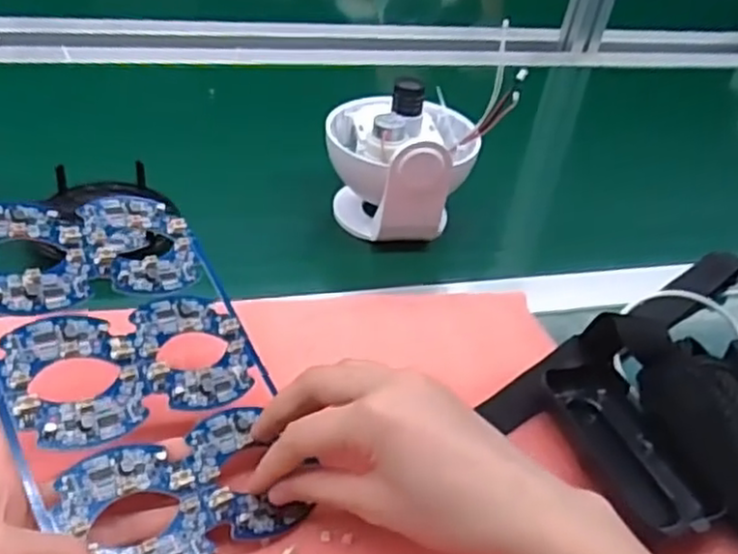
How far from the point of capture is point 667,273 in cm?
57.5

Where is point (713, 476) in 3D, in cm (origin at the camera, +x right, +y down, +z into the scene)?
(17.7, 10.2, 37.3)

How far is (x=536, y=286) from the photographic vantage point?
0.63 meters

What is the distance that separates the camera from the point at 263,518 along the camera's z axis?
338 mm

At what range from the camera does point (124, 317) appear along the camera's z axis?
0.36 m

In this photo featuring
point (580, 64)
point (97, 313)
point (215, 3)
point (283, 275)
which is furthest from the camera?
point (215, 3)

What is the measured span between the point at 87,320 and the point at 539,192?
88.3 cm

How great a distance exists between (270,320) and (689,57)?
3.061 ft

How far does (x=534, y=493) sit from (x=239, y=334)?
18.4 cm

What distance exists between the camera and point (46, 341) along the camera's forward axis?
0.33 m

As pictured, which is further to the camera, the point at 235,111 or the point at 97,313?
the point at 235,111

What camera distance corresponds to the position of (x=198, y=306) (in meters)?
0.40

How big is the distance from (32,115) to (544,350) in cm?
56.8

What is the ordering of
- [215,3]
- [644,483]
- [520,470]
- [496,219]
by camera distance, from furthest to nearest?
[215,3] > [496,219] > [644,483] > [520,470]

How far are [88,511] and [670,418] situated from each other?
299mm

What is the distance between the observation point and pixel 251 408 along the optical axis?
373mm

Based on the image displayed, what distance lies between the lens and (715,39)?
44.97 inches

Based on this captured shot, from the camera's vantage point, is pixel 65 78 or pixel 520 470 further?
pixel 65 78

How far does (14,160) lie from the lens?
735 millimetres

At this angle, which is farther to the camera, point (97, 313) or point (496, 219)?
point (496, 219)

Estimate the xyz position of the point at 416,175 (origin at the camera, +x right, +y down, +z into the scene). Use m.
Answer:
(0.034, -0.072, 0.513)

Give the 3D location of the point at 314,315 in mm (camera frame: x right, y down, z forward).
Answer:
(-36, 25, 467)

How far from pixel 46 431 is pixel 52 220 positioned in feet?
0.39
